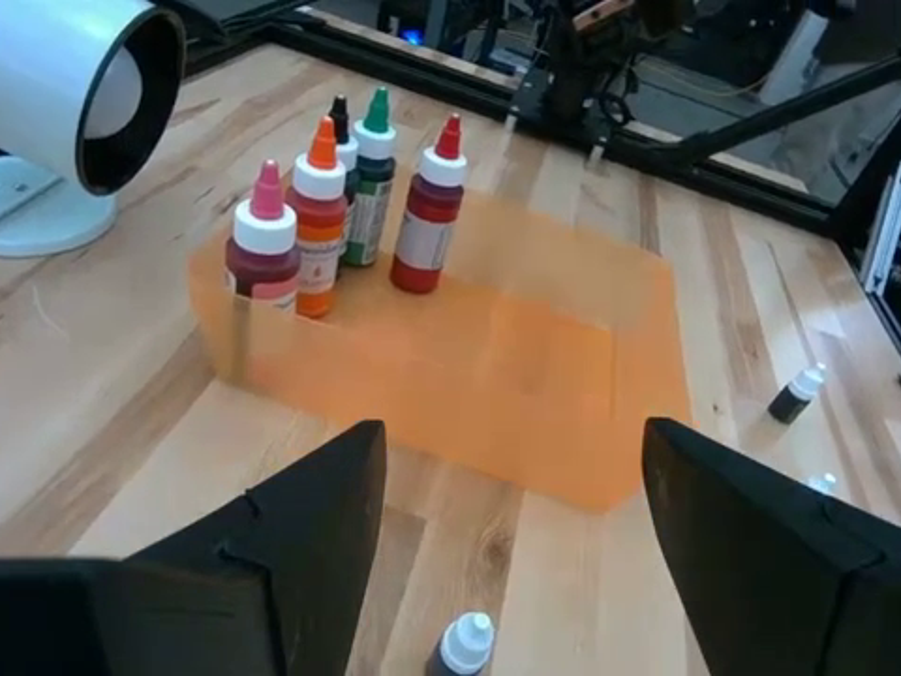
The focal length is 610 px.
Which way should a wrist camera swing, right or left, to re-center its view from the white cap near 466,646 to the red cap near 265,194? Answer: left
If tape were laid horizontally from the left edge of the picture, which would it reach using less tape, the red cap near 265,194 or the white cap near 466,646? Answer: the red cap
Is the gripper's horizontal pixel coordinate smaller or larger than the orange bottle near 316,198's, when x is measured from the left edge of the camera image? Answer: larger
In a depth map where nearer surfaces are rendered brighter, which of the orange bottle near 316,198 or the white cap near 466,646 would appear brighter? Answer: the white cap
